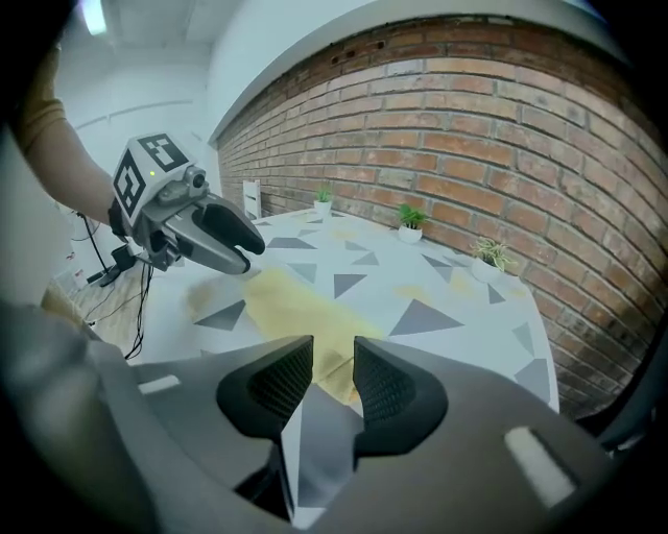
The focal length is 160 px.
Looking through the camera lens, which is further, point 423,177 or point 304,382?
point 423,177

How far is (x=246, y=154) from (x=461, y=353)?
1.58m

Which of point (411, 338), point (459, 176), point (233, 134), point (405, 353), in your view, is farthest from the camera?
point (233, 134)

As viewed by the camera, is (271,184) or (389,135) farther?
(271,184)

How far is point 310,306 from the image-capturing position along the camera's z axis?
199 mm

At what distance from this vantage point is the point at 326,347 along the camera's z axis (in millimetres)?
150

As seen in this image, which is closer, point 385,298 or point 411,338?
point 411,338

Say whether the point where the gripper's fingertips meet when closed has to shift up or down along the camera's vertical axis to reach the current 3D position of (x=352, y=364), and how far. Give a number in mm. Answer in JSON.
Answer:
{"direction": "down", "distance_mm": 49}

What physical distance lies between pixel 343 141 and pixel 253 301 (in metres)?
0.58

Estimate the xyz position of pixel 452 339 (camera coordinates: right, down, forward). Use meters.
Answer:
(0.143, 0.098, 0.154)

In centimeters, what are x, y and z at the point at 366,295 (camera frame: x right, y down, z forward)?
(4.5, 5.2, 22.1)

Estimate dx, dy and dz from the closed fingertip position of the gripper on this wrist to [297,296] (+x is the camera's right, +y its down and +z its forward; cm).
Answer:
(-4.6, -0.1, 10.7)

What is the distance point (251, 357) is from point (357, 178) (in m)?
0.56

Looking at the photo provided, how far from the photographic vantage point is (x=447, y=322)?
0.18 meters

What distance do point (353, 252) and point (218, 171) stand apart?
2731mm

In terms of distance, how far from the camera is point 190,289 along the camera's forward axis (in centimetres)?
19.8

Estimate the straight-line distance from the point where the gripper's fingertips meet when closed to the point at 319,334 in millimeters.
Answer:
65

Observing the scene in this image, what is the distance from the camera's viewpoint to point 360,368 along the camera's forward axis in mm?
98

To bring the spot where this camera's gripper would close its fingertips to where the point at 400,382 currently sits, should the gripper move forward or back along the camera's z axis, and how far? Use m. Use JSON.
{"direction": "back", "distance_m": 0.047}

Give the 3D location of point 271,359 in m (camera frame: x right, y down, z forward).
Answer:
(-0.033, 0.052, 0.070)

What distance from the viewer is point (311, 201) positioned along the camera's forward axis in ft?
2.33

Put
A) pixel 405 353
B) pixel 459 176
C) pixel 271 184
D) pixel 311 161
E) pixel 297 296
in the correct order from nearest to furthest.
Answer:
pixel 405 353
pixel 297 296
pixel 459 176
pixel 311 161
pixel 271 184

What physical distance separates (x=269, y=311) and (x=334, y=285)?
101 millimetres

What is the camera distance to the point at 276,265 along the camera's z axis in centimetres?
27.6

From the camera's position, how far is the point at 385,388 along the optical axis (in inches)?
2.72

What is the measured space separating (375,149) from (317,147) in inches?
10.71

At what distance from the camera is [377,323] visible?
17.9 cm
